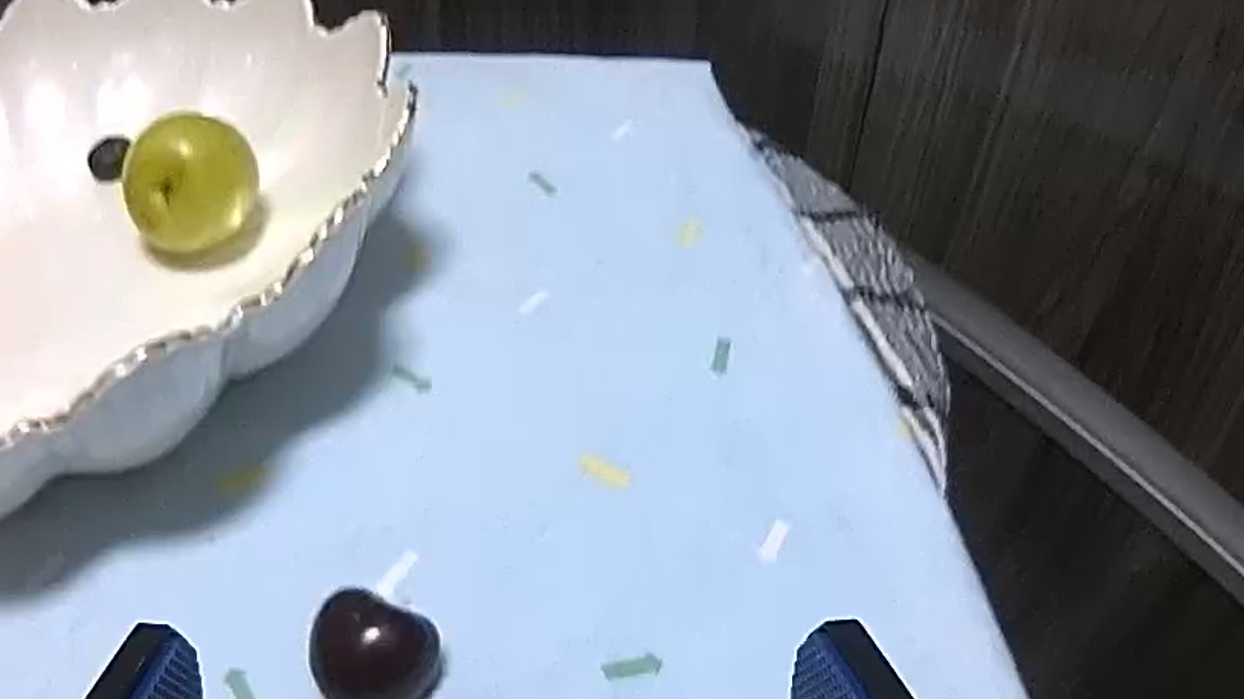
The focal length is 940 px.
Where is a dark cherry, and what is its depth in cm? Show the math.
Location: (376, 653)
Opposite edges: (310, 630), (433, 691)
Apparent span = √((433 − 310)² + (691 − 630)²) = 137 px
Physical span ≈ 3.0 cm
Depth = focal length × physical span / apparent span = 940 × 3.0 / 137 = 20.6 cm
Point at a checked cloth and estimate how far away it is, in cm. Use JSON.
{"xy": [864, 277], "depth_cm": 32.2}
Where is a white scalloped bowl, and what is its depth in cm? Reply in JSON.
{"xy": [238, 353], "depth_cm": 23.1}
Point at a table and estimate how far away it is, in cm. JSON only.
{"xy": [609, 283], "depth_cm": 31.2}
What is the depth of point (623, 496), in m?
0.246
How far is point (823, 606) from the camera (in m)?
0.216
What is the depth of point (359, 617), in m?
0.196
